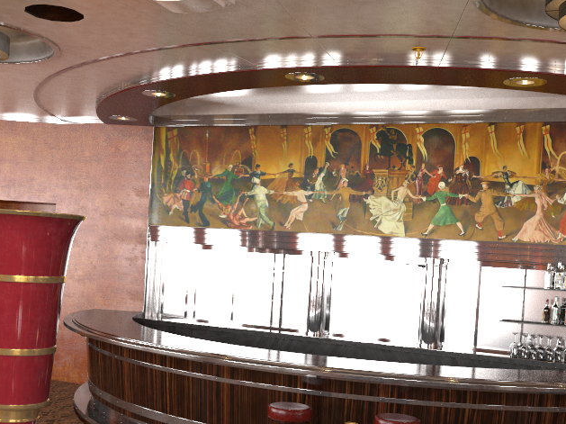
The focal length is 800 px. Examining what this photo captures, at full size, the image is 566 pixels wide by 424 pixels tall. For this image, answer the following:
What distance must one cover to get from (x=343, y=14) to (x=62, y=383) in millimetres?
7115

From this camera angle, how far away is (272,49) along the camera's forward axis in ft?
21.7

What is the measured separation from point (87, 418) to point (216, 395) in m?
2.00

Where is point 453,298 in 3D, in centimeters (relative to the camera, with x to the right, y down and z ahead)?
(198, 101, 932)

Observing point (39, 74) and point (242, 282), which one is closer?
point (39, 74)

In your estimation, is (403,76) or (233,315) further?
(233,315)

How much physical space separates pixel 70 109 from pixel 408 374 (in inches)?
232

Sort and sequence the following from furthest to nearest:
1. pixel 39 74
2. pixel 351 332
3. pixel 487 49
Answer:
pixel 351 332
pixel 39 74
pixel 487 49

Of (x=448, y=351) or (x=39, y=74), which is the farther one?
(x=448, y=351)

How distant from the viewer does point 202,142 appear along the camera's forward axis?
34.5 feet

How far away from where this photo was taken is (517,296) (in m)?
9.04

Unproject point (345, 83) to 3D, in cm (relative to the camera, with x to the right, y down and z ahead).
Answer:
(57, -118, 746)

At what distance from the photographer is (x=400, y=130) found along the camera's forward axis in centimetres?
950

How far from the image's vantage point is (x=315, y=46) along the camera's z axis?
6.47 metres

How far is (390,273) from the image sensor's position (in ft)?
31.6

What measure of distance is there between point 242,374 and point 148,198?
175 inches

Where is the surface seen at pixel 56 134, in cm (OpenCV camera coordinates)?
(-315, -107, 1108)

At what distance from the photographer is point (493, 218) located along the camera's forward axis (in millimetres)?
9011

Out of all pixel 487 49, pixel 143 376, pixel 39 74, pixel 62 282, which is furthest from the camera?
pixel 39 74

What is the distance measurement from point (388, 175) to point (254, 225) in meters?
1.82

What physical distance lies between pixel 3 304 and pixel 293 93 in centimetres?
725

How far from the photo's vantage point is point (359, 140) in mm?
9686

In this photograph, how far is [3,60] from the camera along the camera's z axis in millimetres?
7182
